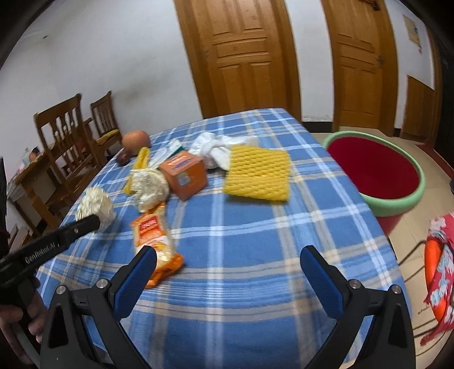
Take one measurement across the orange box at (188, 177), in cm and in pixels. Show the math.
True span ≈ 6.0 cm
Endpoints: (174, 155), (198, 191)
Span in the image = sqrt((198 - 174)^2 + (191 - 155)^2) = 43 px
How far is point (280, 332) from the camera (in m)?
0.09
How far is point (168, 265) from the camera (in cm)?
13.9
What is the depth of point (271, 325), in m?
0.10
